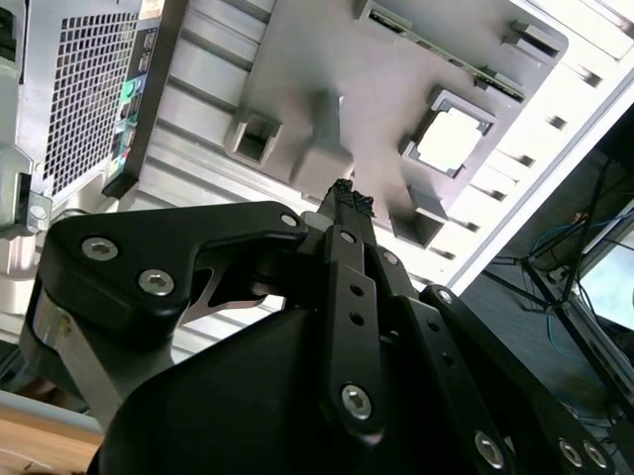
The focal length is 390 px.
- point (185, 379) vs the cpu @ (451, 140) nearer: point (185, 379)
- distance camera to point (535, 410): 8 cm
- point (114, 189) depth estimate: 34 cm
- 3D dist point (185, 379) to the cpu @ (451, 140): 32 cm
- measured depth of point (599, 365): 91 cm
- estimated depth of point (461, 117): 32 cm
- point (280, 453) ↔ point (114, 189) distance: 33 cm
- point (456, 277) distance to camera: 43 cm
